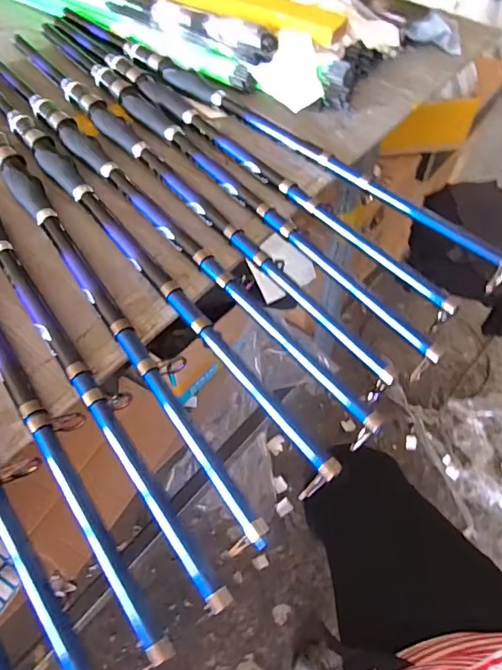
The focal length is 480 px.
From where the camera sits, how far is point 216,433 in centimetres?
109.7

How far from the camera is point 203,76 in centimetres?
63.6

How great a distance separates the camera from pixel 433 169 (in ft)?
4.152

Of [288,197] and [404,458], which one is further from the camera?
[404,458]

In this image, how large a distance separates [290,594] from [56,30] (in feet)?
3.613

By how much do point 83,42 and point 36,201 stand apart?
32.2 cm

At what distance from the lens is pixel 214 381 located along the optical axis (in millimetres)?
1160

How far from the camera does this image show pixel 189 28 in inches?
25.11

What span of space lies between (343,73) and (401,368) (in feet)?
2.863

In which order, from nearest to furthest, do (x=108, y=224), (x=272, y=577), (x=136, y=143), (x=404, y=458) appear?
(x=108, y=224)
(x=136, y=143)
(x=272, y=577)
(x=404, y=458)

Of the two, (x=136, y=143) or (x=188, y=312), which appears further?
(x=136, y=143)

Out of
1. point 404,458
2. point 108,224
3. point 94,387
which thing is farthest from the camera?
point 404,458

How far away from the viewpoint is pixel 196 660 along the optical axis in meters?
0.949

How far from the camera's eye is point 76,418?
39.9cm

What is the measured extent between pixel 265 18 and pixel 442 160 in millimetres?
818

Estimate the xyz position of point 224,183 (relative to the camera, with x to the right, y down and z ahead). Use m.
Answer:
(-0.028, -0.163, 0.521)

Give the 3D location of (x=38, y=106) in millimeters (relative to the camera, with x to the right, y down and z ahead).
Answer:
(-264, -283, 597)

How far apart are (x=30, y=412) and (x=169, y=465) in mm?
765

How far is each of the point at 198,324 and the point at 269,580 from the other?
81.9cm

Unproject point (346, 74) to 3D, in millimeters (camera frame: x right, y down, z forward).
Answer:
(113, -309, 584)

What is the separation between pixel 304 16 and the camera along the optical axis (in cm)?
60.1

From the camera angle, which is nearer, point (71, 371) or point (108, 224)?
point (71, 371)

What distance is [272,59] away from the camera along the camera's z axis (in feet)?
2.002
